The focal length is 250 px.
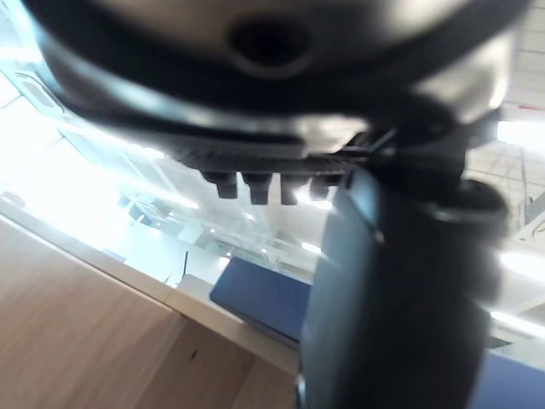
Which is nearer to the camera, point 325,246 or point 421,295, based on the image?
point 421,295

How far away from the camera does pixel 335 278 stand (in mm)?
62

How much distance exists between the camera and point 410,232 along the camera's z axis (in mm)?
48

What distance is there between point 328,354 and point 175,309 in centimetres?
21.6

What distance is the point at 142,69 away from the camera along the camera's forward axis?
45mm

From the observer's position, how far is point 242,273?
20.4 cm

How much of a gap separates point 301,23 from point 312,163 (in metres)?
0.031

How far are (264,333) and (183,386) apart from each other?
128 mm

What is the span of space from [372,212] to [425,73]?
2.6 cm

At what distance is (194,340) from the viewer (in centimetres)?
26.6

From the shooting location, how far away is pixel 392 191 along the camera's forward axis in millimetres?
53

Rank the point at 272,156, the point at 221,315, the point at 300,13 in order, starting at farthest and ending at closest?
the point at 221,315
the point at 272,156
the point at 300,13

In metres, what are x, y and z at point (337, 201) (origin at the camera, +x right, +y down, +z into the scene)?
(0.014, -0.005, 0.066)

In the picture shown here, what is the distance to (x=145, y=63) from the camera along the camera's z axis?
1.73 inches

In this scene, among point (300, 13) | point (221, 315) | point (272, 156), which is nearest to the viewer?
point (300, 13)

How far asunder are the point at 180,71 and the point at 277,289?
0.564ft

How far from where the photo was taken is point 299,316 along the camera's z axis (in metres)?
0.183

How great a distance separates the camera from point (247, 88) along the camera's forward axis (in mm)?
46

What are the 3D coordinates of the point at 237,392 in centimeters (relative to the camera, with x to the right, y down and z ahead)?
(-6.6, 24.8, 36.8)

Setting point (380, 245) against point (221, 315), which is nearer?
point (380, 245)

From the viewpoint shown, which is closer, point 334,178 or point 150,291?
point 334,178

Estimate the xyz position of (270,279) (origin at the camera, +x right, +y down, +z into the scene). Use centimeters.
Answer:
(-1.0, 4.8, 20.1)

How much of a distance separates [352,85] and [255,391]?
0.436m
